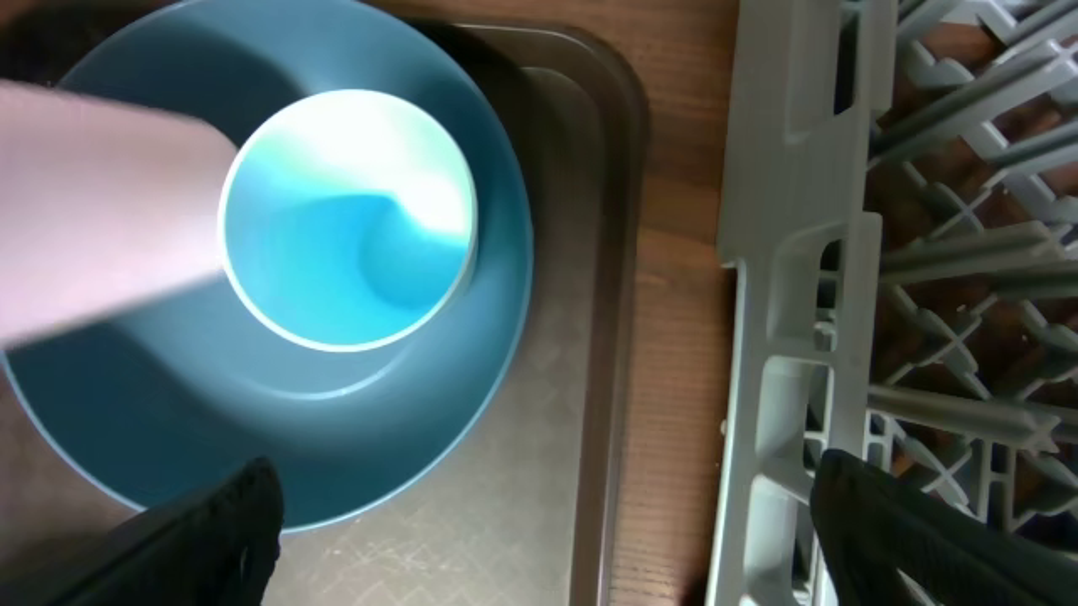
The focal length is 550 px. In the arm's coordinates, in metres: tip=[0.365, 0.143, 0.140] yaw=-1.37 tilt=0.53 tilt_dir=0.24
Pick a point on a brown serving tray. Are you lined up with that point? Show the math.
Brown serving tray: at (492, 536)
Where the gripper would land: (541, 413)
Gap right in the image ≈ -0.021 m
Gap up in the image ≈ -0.054 m
Image right, in the arm's axes = (cos(yaw), sin(yaw)) = (cos(-1.37), sin(-1.37)) = (0.199, -0.980)
Image up, in the arm's axes = (-sin(yaw), cos(yaw)) = (0.980, 0.199)
Move = gap right × image right + gap up × image up = -0.021 × (0.199, -0.980) + (-0.054) × (0.980, 0.199) = (-0.057, 0.010) m
New position = tip + move = (0.365, 0.143) + (-0.057, 0.010) = (0.308, 0.153) m
Length of the move = √((-0.057)² + 0.010²) = 0.058 m
Lined up (within 0.02 m)? 0.058 ≥ 0.02, so no
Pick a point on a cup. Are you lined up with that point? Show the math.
Cup: at (349, 219)
Where the gripper would land: (541, 413)
Gap right in the image ≈ -0.080 m
Gap up in the image ≈ 0.080 m
Image right, in the arm's axes = (cos(yaw), sin(yaw)) = (cos(-1.37), sin(-1.37)) = (0.199, -0.980)
Image up, in the arm's axes = (-sin(yaw), cos(yaw)) = (0.980, 0.199)
Move = gap right × image right + gap up × image up = -0.080 × (0.199, -0.980) + 0.080 × (0.980, 0.199) = (0.062, 0.094) m
New position = tip + move = (0.365, 0.143) + (0.062, 0.094) = (0.427, 0.237) m
Length of the move = √(0.062² + 0.094²) = 0.113 m
Lined up (within 0.02 m)? 0.113 ≥ 0.02, so no
